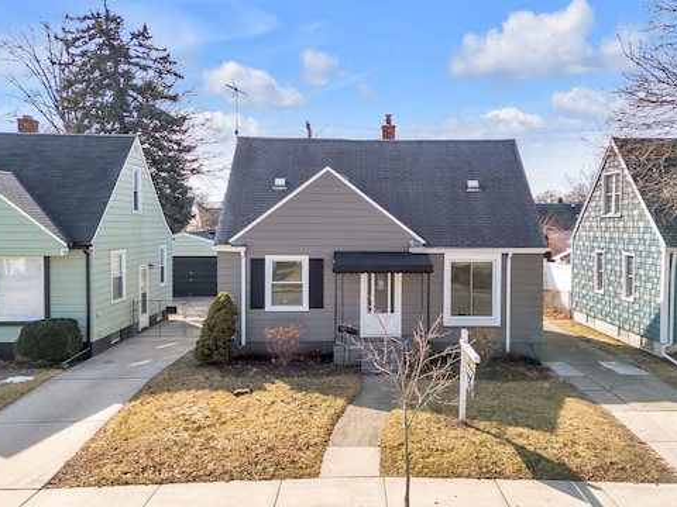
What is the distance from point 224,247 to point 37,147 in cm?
757

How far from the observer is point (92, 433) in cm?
897

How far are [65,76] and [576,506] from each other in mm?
31260

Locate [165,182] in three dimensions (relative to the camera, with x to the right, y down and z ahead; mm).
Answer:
(-8960, -3705, 29652)

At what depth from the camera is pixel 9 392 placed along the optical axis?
11.1 meters

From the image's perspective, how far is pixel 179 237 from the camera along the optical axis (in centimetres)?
2747

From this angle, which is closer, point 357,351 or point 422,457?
point 422,457

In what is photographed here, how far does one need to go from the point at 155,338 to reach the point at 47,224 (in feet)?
15.7

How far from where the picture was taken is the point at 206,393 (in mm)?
10805

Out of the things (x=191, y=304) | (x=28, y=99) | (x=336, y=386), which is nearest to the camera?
(x=336, y=386)

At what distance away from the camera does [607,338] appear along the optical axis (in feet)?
55.6

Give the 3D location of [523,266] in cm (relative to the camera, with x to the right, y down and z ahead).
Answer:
(466, 34, 1385)

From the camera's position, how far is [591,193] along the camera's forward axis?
60.7 feet

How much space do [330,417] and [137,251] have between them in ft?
36.1

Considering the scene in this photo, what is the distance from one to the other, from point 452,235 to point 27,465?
33.0 feet

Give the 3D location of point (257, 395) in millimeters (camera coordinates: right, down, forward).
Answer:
(-1524, 2682, 10685)

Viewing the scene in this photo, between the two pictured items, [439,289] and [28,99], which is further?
[28,99]

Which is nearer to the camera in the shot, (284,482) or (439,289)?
(284,482)

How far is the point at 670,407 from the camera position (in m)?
9.99

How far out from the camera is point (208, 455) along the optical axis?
788cm

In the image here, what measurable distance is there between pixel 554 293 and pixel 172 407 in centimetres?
1730

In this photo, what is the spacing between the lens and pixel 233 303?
525 inches

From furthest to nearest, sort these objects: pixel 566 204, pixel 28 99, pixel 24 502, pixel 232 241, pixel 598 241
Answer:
1. pixel 566 204
2. pixel 28 99
3. pixel 598 241
4. pixel 232 241
5. pixel 24 502
